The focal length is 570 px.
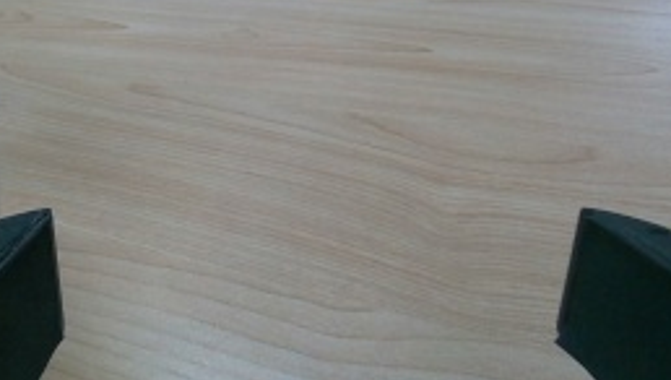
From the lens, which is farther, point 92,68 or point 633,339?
point 92,68

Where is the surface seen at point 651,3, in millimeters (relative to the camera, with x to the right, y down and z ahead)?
(153, -91, 301)

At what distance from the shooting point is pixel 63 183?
23.1cm

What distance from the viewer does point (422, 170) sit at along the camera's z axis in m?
0.227

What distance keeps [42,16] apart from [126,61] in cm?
9.0

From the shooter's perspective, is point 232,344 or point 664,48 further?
point 664,48

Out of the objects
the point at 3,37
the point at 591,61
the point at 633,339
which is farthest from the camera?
the point at 3,37

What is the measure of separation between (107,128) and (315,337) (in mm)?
148

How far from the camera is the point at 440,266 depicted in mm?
195

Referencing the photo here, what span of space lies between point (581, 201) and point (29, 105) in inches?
10.01

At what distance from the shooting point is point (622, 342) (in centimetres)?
8.8

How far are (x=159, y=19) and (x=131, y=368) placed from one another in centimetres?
22.2

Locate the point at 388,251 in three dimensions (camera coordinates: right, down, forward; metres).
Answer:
(0.018, 0.021, 0.200)

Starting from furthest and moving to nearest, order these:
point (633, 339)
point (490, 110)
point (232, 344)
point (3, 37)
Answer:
point (3, 37) > point (490, 110) > point (232, 344) > point (633, 339)

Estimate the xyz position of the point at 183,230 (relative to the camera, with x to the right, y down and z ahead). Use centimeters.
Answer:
(-5.9, 1.5, 21.1)

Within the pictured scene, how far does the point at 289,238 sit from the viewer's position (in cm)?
20.6

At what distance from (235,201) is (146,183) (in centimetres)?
4.1

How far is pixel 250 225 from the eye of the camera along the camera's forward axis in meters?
0.211

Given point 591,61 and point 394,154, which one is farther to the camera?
point 591,61

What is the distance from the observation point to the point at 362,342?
17.6 centimetres

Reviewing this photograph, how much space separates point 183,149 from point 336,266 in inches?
3.64

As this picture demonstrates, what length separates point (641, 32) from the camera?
0.933ft

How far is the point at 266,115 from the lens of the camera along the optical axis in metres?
0.255
